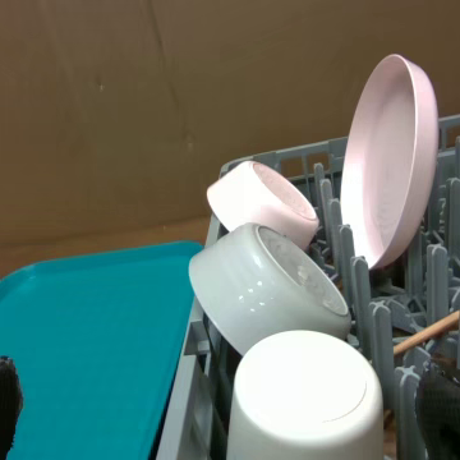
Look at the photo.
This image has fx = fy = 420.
[INFO] finger-to-cup at (306, 403) gap (cm): 6.8
[INFO] end effector approach distance the small white bowl at (254, 197) (cm): 28.4
[INFO] side offset from the fingertips to the small white bowl at (254, 197) (cm): right by 3.3
